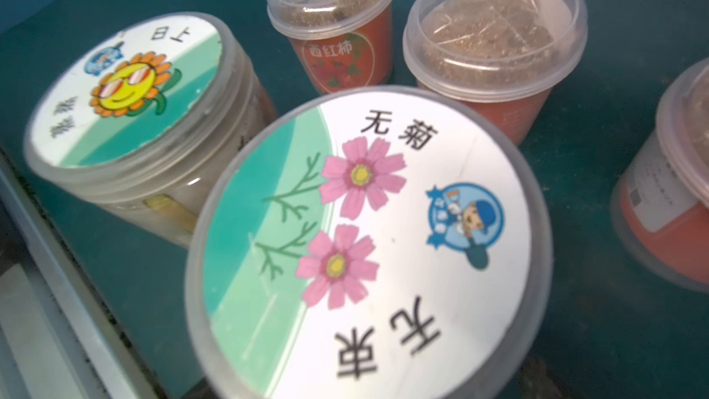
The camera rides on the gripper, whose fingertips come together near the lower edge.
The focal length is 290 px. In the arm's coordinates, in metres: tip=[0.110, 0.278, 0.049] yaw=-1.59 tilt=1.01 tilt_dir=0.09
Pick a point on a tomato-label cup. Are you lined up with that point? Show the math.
Tomato-label cup: pixel (328, 7)
Where the gripper would land if lowered vertically: (376, 380)
Offset right in the picture ≈ -0.025 m
Offset up in the picture ≈ 0.174 m
Picture right, in the arm's axes = (cos(yaw), sin(yaw)) = (cos(-1.59), sin(-1.59)) = (-0.019, -1.000)
Picture up, in the arm's axes = (-sin(yaw), cos(yaw)) = (1.000, -0.019)
Move = offset right × picture right + offset up × picture up = -0.025 × (-0.019, -1.000) + 0.174 × (1.000, -0.019) = (0.174, 0.022) m
Target = tip + move = (0.110, 0.278) + (0.174, 0.022) = (0.284, 0.300) m
Distance to move = √(0.174² + 0.022²) = 0.175 m
Lined up (within 0.02 m)? 0.175 ≥ 0.02, so no
